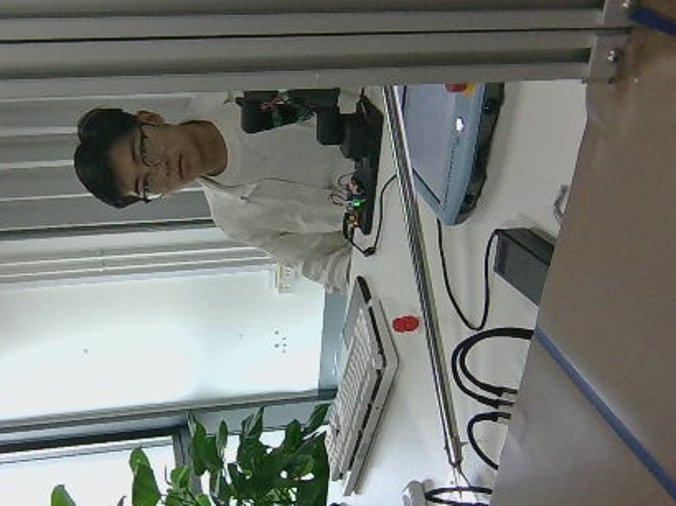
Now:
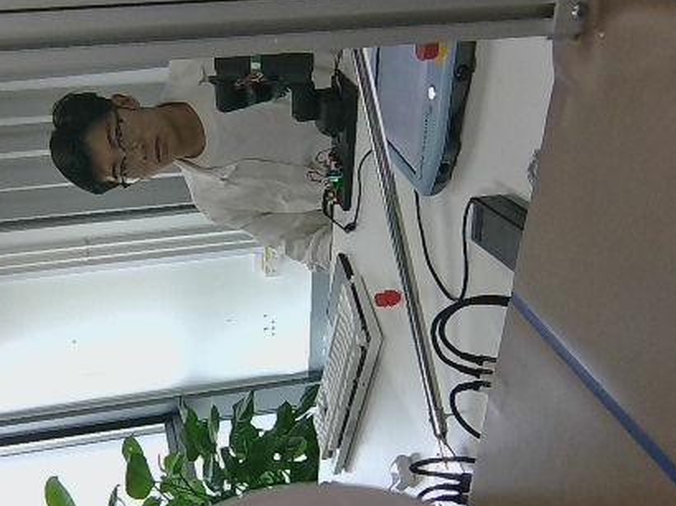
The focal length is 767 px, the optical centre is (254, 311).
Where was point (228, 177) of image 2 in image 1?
[248, 196]
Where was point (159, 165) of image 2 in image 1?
[180, 182]
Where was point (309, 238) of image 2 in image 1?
[326, 259]
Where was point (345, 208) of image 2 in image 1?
[365, 232]
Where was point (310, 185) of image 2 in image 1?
[331, 207]
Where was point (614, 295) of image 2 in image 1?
[640, 336]
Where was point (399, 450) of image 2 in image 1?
[412, 476]
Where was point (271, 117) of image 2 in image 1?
[295, 140]
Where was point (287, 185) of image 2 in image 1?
[307, 206]
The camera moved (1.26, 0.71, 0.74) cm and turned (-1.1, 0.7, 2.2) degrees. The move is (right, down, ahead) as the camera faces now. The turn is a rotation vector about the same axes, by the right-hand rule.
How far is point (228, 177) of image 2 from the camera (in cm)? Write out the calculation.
Match in image 1: (248, 196)
Lens distortion: small
Corrected for the turn = (248, 196) rotated by (1.1, -0.7, -2.2) degrees = (234, 181)
Parallax in x = 234 - 228 = 6 px, too small to triangulate
Estimated depth ~ 159.1 cm
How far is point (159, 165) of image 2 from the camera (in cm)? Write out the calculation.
Match in image 1: (180, 182)
Lens distortion: small
Corrected for the turn = (180, 182) rotated by (1.1, -0.7, -2.2) degrees = (165, 170)
Parallax in x = 165 - 159 = 6 px, too small to triangulate
Estimated depth ~ 153.0 cm
